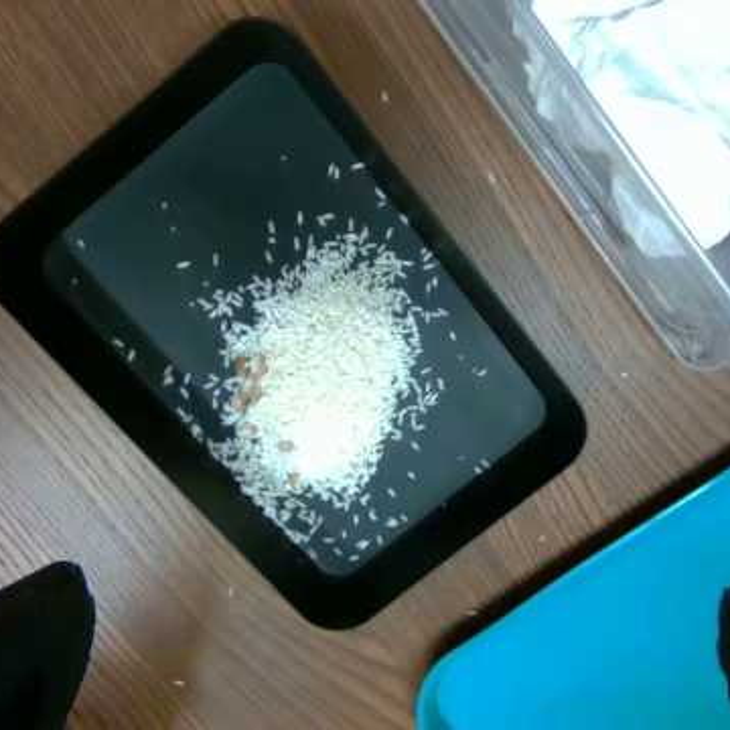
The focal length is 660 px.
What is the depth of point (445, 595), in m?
0.404
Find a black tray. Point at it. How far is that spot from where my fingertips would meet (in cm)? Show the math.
Where the fingertips would meet: at (405, 601), depth ≈ 9.5 cm
Black tray: at (167, 199), depth ≈ 34.3 cm
Forward = object depth - fingertip depth = 34.3 - 9.5 = 24.8 cm
Right of the fingertips ≈ -12.7 cm
Down from the fingertips ≈ -12.2 cm
Total distance = sqrt(forward^2 + right^2 + down^2) = sqrt(24.8^2 + (-12.7)^2 + (-12.2)^2) = 30.4 cm
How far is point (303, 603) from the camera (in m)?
0.395
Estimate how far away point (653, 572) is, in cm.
41.0
